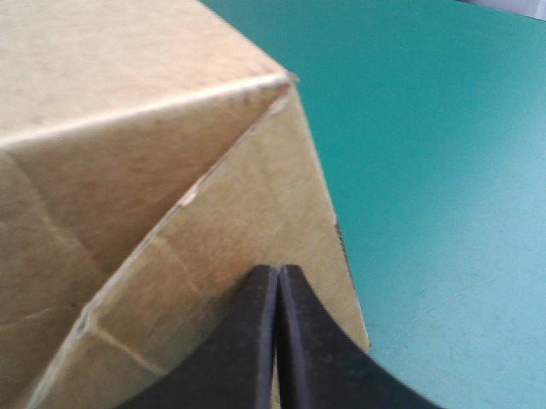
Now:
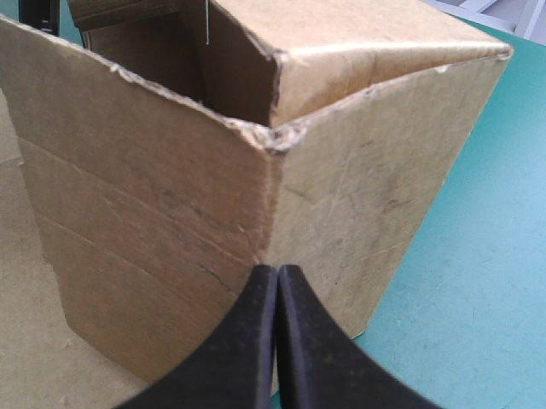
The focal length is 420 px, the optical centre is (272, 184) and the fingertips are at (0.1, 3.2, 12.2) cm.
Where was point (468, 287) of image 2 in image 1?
[445, 323]
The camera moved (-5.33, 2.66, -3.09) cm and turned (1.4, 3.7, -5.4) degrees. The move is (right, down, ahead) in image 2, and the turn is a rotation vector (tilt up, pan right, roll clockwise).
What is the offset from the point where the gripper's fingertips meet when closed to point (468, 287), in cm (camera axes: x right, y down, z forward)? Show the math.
Same point in image 1: (445, 323)
Lens distortion: small
Without the rotation = (445, 323) rotated by (-1.4, -3.7, 5.4) degrees = (401, 345)
Disparity in x = 401 - 468 = -67 px
Pixels from centre = 401 - 272 = 129 px
Depth = (focal length · move right - pixels from centre · move ahead) / disparity = (420 · (-5.33) - 129 · (-3.09)) / (-67) = (-2238.6 - (-398.61)) / (-67) = -1839.99 / (-67) = 27.5 cm
Right of the camera = (x - centre x) · depth / focal length = (468 - 272) · 27.5 / 420 = 12.8 cm
Down from the camera = (y - centre y) · depth / focal length = (287 - 184) · 27.5 / 420 = 6.7 cm
From the fingertips = (right, down, depth) - fingertips = (12.8, 6.7, 27.5) - (0.1, 3.2, 12.2) = (12.7, 3.5, 15.3) cm
Between the fingers? no
